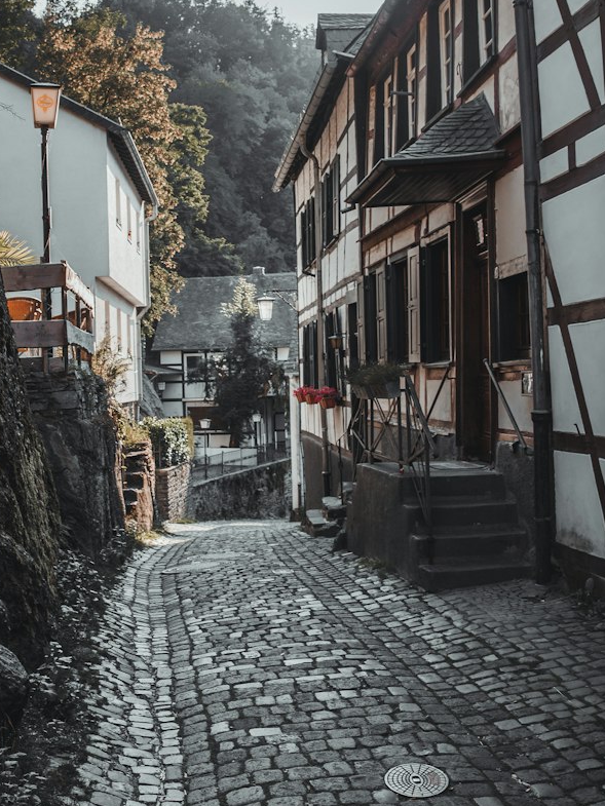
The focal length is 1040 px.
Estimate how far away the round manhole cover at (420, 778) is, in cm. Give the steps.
Edges: (383, 779), (449, 779)
Physical size ≈ 29.7 cm
Apparent size = 449 - 383 = 66 px
Depth = focal length × physical size / apparent size = 1040 × 29.7 / 66 = 468.0 cm
